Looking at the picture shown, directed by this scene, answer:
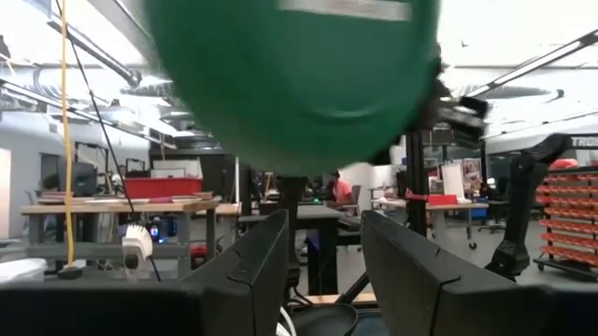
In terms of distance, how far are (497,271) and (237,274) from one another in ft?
3.076

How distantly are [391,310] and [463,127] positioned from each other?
0.319 m

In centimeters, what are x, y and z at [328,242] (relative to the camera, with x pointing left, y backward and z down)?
(-11.4, -128.3, 30.2)

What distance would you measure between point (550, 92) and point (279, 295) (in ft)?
19.958

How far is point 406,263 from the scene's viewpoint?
7.0 centimetres

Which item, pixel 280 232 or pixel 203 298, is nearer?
pixel 203 298

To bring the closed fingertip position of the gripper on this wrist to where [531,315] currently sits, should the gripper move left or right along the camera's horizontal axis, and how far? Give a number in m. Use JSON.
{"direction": "right", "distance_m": 0.019}

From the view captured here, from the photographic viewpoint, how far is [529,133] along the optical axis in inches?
196.68

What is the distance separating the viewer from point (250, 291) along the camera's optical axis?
56 millimetres

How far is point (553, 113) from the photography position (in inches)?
191.70

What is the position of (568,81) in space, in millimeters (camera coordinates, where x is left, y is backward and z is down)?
(-4053, -4542, -1358)

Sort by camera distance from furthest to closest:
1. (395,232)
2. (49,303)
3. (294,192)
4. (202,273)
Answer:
(294,192) > (395,232) > (202,273) > (49,303)

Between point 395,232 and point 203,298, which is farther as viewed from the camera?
point 395,232

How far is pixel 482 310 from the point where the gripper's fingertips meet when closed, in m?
0.066

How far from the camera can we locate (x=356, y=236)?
1291 millimetres

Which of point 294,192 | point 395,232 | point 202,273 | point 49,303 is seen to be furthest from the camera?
point 294,192

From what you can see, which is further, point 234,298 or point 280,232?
point 280,232

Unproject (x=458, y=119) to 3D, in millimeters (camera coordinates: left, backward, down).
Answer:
(-176, -337, -57)

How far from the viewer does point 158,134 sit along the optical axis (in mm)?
5437

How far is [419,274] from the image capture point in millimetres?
65

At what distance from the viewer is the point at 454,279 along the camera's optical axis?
0.194ft

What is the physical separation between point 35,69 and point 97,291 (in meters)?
5.462

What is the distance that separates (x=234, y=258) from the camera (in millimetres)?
69

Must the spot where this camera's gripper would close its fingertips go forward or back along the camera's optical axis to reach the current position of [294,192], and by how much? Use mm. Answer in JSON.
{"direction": "forward", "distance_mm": 613}

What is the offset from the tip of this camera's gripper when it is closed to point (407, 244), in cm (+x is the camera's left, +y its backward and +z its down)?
(-1.7, 3.3, -0.1)

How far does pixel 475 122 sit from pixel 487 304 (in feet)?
1.128
